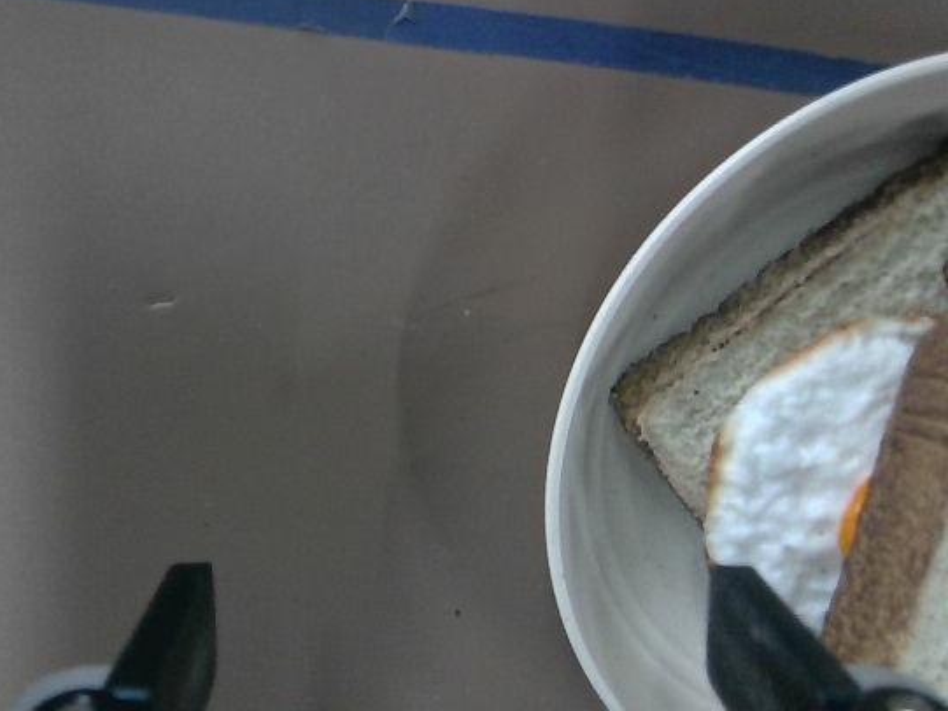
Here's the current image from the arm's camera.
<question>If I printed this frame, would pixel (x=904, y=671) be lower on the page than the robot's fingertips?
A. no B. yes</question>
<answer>B.</answer>
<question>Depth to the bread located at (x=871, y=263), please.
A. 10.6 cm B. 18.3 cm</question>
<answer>B.</answer>
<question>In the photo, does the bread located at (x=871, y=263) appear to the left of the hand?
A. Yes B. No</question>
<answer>B.</answer>
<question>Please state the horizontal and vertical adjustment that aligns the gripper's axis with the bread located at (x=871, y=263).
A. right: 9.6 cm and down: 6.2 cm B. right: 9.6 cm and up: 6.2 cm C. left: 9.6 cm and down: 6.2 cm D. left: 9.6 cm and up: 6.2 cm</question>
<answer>B.</answer>
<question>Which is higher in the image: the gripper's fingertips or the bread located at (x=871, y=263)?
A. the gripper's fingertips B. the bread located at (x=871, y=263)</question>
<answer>B.</answer>
